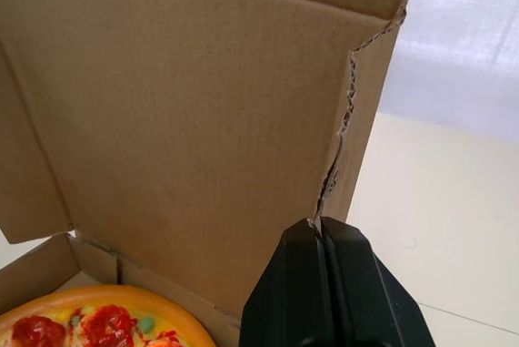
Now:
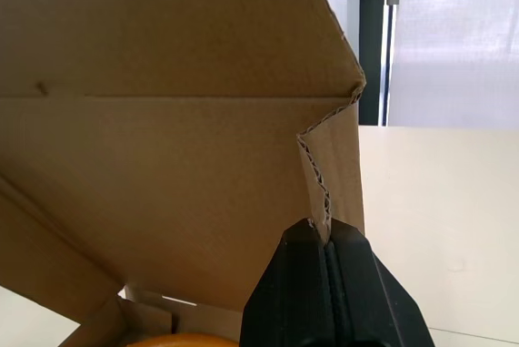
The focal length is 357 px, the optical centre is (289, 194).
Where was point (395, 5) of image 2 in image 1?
out of view
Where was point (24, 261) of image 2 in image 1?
out of view
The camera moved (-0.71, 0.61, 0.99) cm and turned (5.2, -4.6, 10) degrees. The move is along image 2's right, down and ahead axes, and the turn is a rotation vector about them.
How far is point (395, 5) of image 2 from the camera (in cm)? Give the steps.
In image 1: out of view, so can't triangulate
Depth ≈ 64.8 cm
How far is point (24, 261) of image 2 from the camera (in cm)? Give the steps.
In image 1: out of view, so can't triangulate
Depth ≈ 20.6 cm
